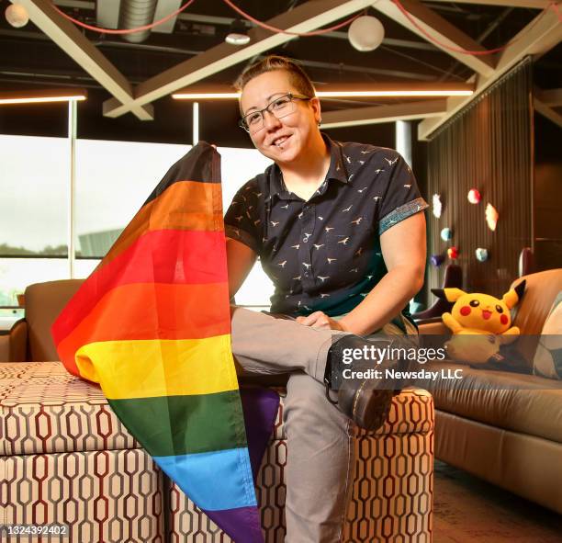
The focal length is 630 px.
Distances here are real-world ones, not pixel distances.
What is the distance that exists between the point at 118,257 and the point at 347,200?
0.62m

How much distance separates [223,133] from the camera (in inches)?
359

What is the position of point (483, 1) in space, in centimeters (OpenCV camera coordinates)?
(164, -219, 513)

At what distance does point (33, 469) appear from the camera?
131 centimetres

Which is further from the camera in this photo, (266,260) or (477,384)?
(477,384)

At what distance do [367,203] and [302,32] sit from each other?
4325 millimetres

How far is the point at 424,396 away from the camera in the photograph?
154cm

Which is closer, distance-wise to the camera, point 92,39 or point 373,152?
point 373,152

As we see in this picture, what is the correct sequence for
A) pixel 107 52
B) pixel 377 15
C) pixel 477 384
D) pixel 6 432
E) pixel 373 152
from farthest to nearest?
pixel 107 52
pixel 377 15
pixel 477 384
pixel 373 152
pixel 6 432

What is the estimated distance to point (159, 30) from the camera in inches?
284

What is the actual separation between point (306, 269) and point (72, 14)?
6.38 metres

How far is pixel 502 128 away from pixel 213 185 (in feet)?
19.3

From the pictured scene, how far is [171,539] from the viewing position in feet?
4.60

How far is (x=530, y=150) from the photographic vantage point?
244 inches

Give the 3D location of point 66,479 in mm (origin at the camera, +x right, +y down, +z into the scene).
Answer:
(-449, 434, 1324)

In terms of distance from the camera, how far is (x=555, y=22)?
18.1ft

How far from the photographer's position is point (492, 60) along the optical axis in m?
6.62

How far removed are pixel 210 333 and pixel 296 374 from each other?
233mm

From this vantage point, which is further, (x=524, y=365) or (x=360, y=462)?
(x=524, y=365)

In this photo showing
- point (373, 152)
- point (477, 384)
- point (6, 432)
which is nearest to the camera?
point (6, 432)

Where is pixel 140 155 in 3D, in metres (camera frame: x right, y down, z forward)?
(-1.97, -1.62, 8.85)

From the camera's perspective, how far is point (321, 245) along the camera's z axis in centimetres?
168

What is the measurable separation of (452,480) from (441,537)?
2.55 ft
